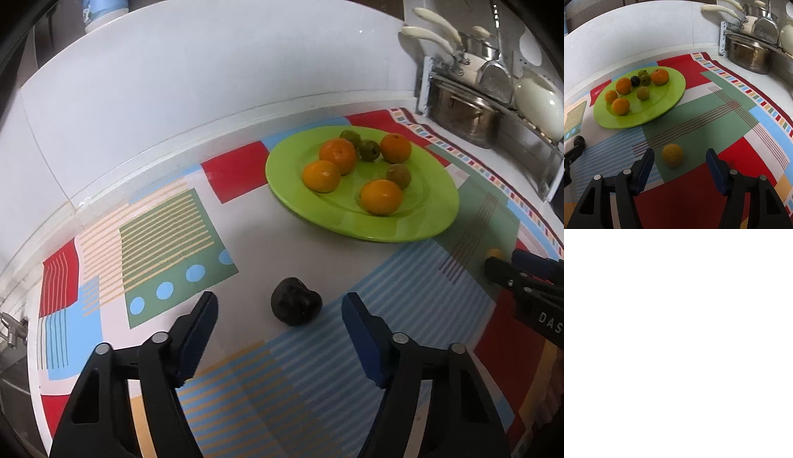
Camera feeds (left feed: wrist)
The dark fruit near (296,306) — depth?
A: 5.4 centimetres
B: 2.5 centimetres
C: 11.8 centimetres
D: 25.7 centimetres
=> C
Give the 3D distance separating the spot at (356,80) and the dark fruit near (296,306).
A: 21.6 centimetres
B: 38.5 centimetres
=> B
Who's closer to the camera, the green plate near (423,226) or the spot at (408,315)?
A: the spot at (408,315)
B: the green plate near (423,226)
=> A
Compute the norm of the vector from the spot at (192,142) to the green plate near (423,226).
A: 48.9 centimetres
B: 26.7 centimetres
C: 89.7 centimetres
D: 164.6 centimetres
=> B
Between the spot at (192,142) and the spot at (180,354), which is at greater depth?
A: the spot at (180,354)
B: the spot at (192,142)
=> B
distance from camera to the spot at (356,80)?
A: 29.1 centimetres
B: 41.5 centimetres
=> A
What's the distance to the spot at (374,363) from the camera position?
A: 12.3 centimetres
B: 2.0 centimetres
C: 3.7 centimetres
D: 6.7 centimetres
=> D
